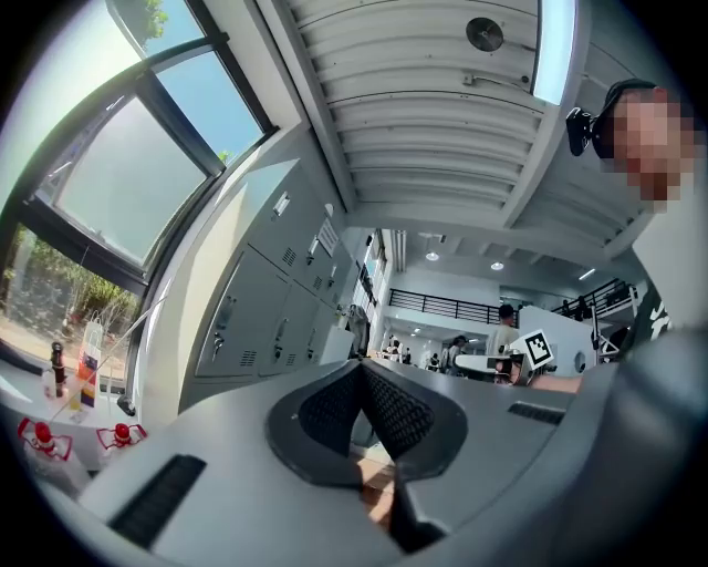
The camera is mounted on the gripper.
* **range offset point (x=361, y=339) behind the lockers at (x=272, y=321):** 8 ft
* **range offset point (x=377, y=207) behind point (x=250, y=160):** 4 ft
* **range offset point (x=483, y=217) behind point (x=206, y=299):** 4 ft
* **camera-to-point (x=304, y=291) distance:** 3 ft
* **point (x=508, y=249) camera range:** 12 ft
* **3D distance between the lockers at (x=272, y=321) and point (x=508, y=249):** 18 ft
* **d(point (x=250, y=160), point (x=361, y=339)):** 10 ft
